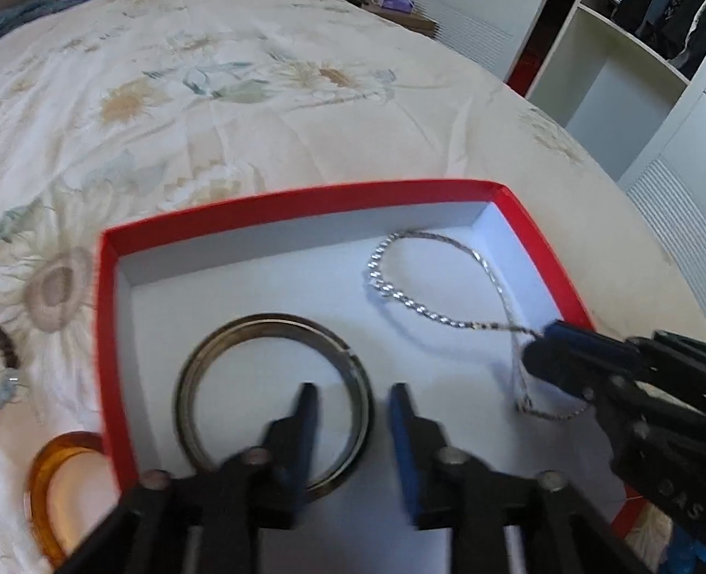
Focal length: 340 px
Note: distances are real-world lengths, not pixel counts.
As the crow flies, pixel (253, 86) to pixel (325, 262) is 21 cm.
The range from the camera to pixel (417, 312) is 16 cm.
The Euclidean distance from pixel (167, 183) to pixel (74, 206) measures 7 cm.
